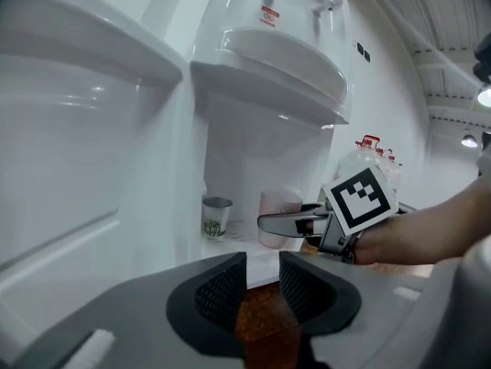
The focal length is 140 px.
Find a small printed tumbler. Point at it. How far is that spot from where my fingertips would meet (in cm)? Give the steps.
Where the fingertips would meet: pixel (253, 249), depth ~ 11.0 cm
Small printed tumbler: pixel (215, 218), depth ~ 30.4 cm
Ahead = object depth - fingertip depth = 30.4 - 11.0 = 19.4 cm
Right of the fingertips ~ -7.1 cm
Down from the fingertips ~ 2.0 cm
Straight-line distance = sqrt(ahead**2 + right**2 + down**2) = sqrt(19.4**2 + (-7.1)**2 + 2.0**2) = 20.8 cm
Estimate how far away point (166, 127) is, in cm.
13.4
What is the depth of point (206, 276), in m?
0.070
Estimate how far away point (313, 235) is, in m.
0.162
